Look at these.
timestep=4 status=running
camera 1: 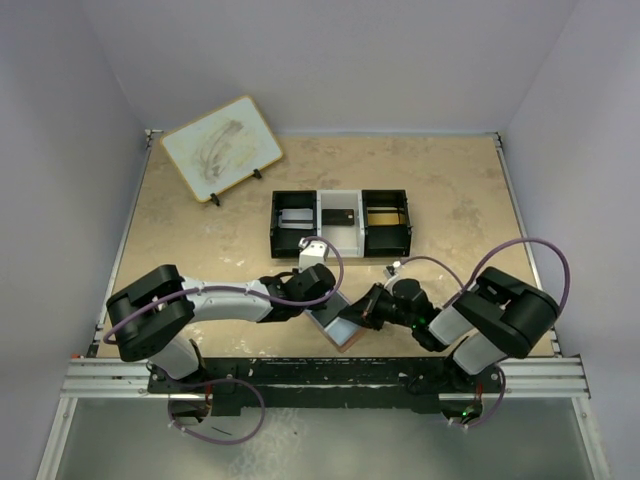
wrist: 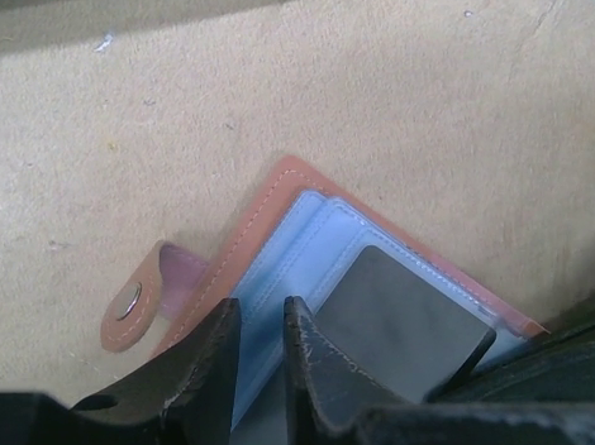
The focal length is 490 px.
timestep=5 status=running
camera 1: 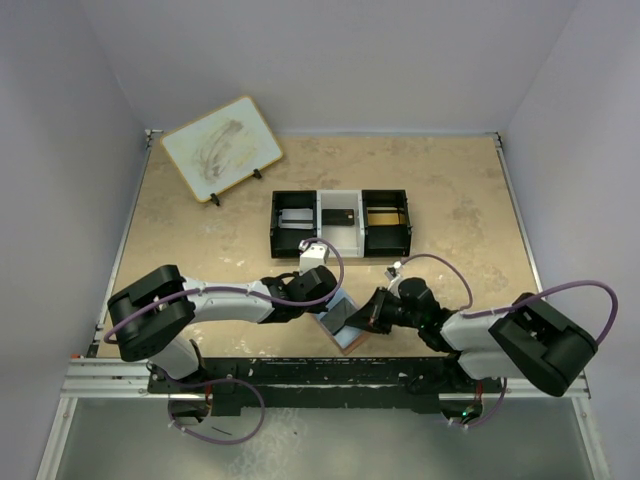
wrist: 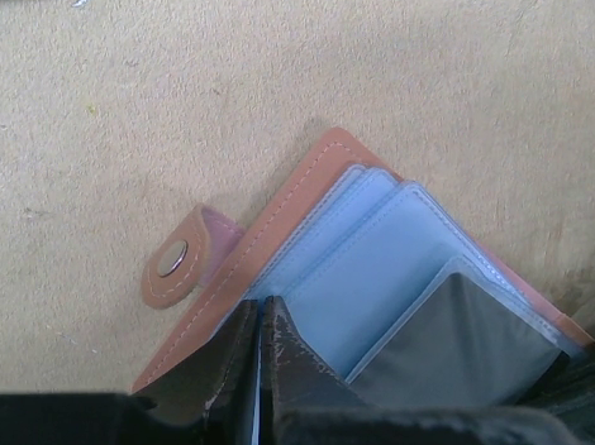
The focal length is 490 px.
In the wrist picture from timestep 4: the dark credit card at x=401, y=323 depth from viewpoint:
0.16 metres
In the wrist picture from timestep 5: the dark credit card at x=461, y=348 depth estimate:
0.16 metres
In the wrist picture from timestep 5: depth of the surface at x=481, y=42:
0.16 metres
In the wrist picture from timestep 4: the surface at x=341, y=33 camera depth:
0.16 metres
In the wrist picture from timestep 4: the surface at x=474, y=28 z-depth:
0.17 metres
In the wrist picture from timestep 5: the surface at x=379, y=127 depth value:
0.16 metres
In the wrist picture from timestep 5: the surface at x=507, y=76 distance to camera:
0.17 metres
